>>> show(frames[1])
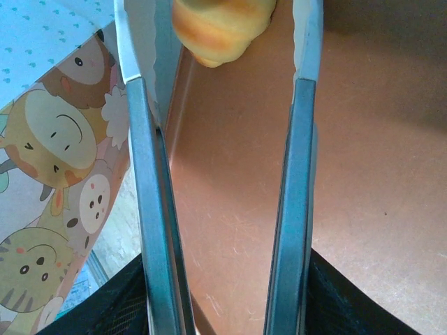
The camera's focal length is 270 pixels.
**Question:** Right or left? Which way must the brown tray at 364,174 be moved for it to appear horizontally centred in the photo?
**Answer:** left

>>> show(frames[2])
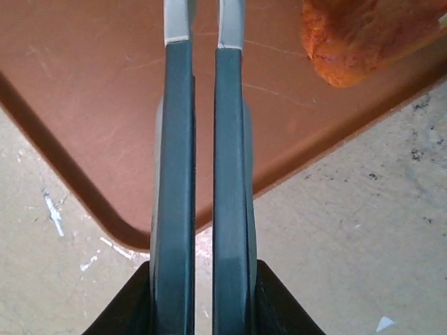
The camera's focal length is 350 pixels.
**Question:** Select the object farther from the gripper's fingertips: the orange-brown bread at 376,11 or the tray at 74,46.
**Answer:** tray

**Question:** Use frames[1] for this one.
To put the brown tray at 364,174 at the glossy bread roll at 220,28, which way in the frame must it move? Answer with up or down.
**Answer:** up

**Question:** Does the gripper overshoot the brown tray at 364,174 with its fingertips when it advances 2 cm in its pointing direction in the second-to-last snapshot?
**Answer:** No.

